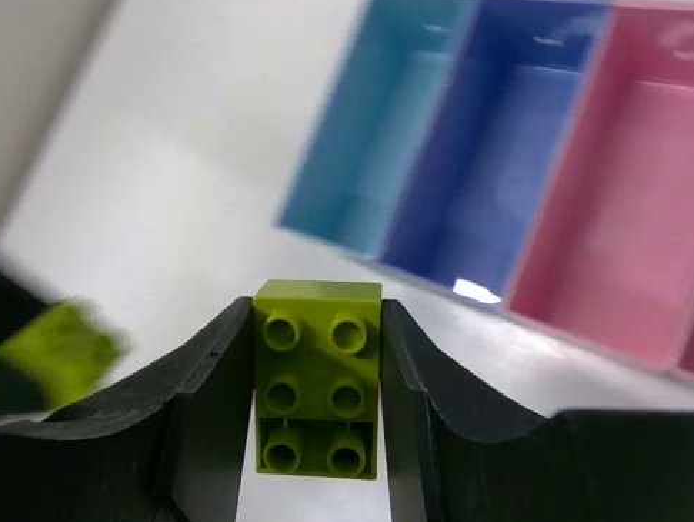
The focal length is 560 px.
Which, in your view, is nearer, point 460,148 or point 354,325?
point 354,325

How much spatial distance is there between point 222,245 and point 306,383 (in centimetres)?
33.8

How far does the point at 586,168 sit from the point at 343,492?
25.0cm

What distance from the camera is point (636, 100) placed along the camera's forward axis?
0.325m

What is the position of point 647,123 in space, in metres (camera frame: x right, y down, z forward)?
(0.173, -0.079, 0.320)

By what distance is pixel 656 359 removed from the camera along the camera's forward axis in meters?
0.295

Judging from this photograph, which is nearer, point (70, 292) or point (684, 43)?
point (684, 43)

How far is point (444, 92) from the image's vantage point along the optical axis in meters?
0.318

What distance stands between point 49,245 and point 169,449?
0.578m

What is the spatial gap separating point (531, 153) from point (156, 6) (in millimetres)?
431

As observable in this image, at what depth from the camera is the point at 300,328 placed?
134 millimetres

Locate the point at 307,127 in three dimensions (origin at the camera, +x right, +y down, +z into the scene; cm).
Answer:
(-3.1, -10.5, 44.1)

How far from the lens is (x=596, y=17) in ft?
0.937

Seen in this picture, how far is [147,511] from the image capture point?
0.215 feet

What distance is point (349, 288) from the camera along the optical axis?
0.489 ft

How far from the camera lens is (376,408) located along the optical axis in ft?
0.449

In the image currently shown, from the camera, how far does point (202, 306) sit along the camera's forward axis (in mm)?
456

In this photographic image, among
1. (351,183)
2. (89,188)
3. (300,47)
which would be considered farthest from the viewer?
(89,188)

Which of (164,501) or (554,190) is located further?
(554,190)

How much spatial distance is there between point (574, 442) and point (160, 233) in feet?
1.633

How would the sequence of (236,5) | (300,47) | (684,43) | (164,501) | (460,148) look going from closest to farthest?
(164,501) → (684,43) → (460,148) → (300,47) → (236,5)

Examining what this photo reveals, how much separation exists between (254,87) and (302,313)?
386 mm

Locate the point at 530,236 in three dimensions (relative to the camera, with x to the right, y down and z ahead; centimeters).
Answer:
(9.0, -1.2, 27.6)
